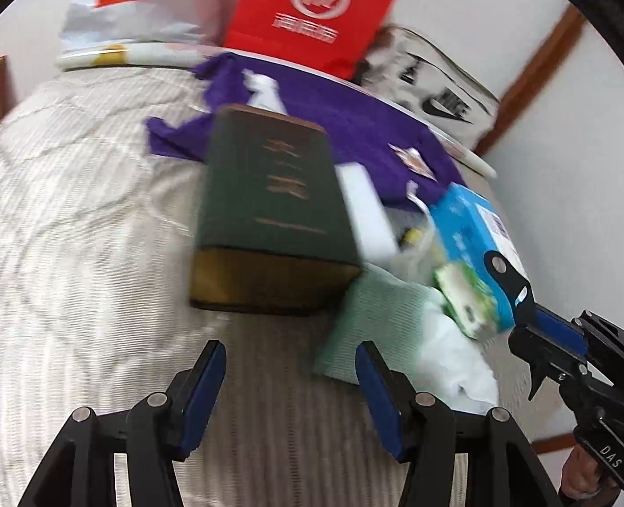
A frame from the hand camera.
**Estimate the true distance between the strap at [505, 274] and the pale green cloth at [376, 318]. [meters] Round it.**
0.08 meters.

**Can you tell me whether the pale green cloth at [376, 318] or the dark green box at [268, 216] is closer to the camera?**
The dark green box.

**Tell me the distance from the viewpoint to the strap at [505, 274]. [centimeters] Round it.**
12 centimeters.

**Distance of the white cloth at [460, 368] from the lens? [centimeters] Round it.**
14 centimeters.

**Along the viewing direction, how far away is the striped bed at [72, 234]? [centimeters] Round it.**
12 centimeters.

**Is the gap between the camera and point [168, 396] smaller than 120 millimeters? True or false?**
True.

